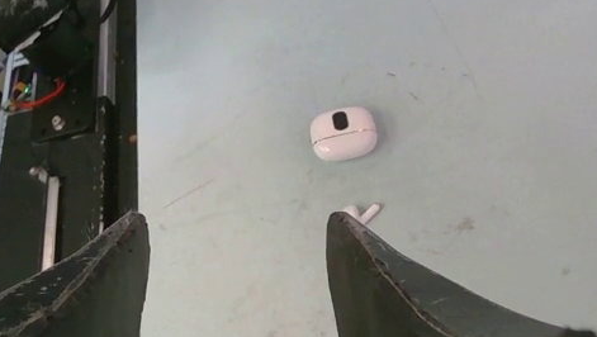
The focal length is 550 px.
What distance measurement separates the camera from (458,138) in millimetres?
462

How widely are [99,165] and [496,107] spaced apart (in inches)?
14.15

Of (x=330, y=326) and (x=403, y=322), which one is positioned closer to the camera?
(x=403, y=322)

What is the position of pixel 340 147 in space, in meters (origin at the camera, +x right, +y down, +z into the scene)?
(0.033, -0.017, 0.454)

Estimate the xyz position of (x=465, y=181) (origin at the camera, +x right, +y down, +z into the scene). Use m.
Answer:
(0.129, 0.010, 0.445)

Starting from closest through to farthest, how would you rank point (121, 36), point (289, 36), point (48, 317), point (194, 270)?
point (48, 317)
point (194, 270)
point (289, 36)
point (121, 36)

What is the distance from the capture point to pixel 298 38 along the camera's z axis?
0.54 metres

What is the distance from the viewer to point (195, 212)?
1.550 feet

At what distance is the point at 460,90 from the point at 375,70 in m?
0.08

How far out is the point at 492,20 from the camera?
0.51m

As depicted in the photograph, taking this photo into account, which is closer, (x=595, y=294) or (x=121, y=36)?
(x=595, y=294)

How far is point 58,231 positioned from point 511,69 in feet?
1.40

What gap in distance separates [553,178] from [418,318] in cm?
39.5

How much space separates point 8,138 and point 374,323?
1.804 ft

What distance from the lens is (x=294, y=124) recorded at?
0.50 m

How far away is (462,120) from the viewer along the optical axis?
46.9 centimetres

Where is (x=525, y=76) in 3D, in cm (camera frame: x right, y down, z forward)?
(18.9, -7.7, 47.8)

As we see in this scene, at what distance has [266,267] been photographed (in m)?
0.44

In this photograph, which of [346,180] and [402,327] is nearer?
[402,327]

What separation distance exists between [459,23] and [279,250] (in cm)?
26.7

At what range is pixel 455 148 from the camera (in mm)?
459

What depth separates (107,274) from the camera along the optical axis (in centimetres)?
10.0

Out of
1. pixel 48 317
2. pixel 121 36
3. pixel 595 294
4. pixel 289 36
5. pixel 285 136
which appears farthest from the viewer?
pixel 121 36
